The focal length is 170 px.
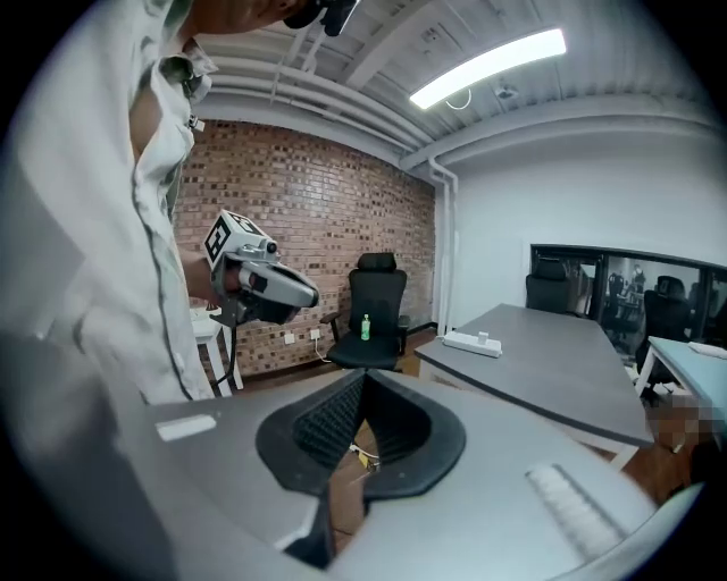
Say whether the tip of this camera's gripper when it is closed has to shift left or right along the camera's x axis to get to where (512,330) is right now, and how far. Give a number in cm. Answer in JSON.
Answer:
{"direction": "right", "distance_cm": 72.0}

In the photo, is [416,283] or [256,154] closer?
[256,154]

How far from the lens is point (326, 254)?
1520 millimetres

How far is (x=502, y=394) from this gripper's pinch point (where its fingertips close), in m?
0.469

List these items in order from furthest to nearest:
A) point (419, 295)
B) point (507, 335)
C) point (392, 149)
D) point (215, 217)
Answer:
point (419, 295)
point (392, 149)
point (215, 217)
point (507, 335)

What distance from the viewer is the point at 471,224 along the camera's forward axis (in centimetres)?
187.2

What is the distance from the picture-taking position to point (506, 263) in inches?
62.84

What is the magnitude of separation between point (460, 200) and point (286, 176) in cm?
205.8

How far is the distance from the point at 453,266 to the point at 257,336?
2.245 m

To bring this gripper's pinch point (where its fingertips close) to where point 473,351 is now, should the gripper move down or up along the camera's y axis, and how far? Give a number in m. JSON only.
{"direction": "down", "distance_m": 0.173}

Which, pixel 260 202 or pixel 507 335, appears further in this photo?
pixel 260 202

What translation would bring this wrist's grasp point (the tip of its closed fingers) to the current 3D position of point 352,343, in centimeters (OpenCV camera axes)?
(-9.3, 35.5, 112.9)

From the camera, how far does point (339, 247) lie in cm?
157.8

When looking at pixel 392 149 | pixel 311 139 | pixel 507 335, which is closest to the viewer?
pixel 507 335

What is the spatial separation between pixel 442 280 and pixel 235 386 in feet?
8.270

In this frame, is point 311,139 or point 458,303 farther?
point 458,303

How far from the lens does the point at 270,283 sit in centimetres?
16.6

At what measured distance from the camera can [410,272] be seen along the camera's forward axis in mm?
2196

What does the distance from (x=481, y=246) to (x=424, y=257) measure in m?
0.763

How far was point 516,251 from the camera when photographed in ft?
4.891

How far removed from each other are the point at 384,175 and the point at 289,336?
1.987 m

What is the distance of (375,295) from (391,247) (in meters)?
0.824

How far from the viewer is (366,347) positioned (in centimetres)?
117.3

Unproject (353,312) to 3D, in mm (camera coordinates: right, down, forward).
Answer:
(-102, 200, 1405)

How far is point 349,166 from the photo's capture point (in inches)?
59.39

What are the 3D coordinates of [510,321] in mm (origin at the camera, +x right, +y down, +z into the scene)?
(819, 189, 794)

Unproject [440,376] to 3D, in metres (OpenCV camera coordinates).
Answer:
(0.248, 0.295, 0.512)
